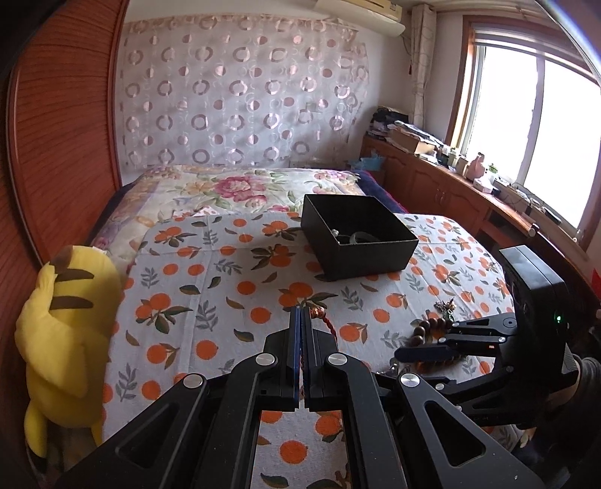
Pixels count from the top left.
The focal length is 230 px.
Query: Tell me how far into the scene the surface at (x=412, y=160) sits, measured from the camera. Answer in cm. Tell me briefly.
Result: The distance from the camera to the surface at (x=412, y=160) is 157.5 centimeters.
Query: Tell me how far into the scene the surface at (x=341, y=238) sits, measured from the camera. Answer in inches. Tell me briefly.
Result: From where the picture was taken, the surface at (x=341, y=238) is about 13.5 inches away.
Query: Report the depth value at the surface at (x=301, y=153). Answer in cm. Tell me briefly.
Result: Relative to the camera, the surface at (x=301, y=153) sits at a depth of 206.4 centimeters.
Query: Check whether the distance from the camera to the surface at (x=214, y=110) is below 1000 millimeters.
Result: No
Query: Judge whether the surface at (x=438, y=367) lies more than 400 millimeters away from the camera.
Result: No
